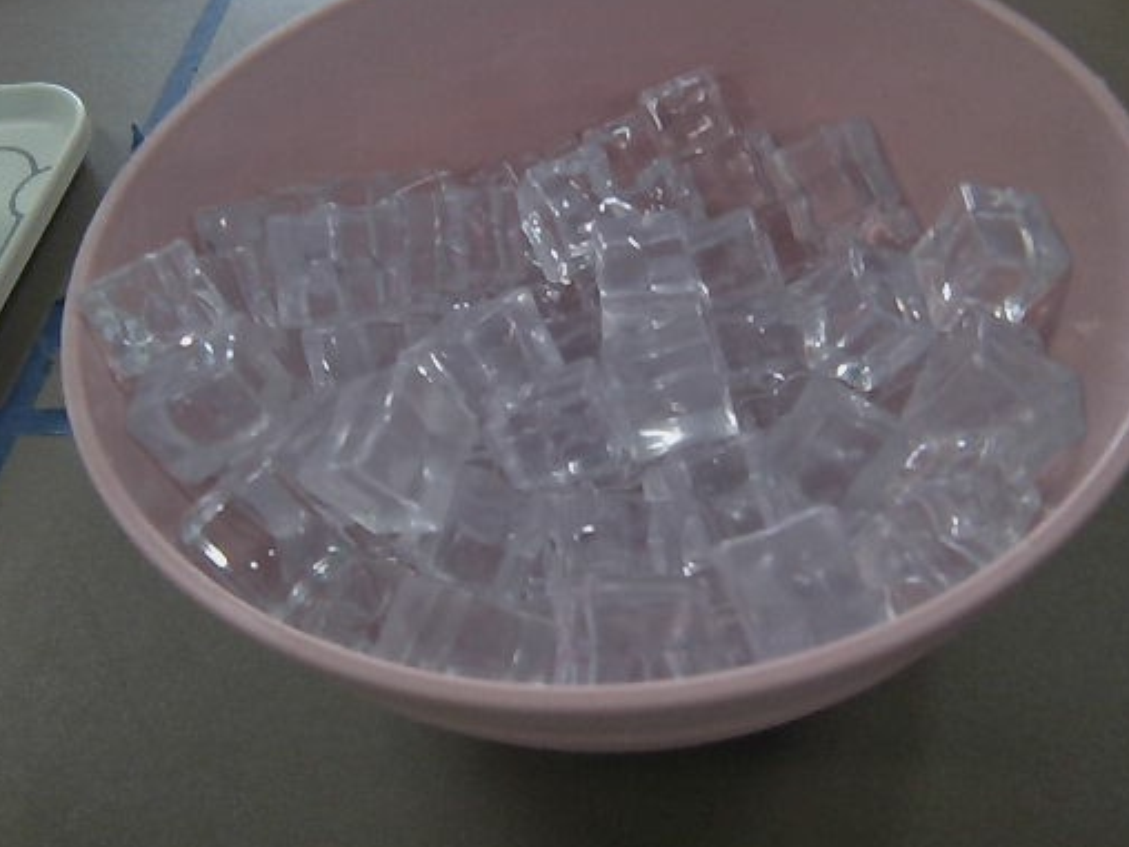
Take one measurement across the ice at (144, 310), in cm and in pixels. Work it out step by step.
Actual size ≈ 2.5 cm
Edge pixels: (98, 339), (204, 273)
Apparent size = sqrt((204 - 98)^2 + (339 - 273)^2) = 125 px
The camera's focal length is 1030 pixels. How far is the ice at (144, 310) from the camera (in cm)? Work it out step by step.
Depth = focal length * actual size / apparent size = 1030 * 2.5 / 125 = 20.6 cm
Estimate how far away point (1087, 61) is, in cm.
35.4
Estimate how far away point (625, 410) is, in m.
0.218
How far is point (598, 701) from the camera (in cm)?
13.6
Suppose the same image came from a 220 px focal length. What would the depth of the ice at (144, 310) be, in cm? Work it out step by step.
Depth = focal length * actual size / apparent size = 220 * 2.5 / 125 = 4.4 cm
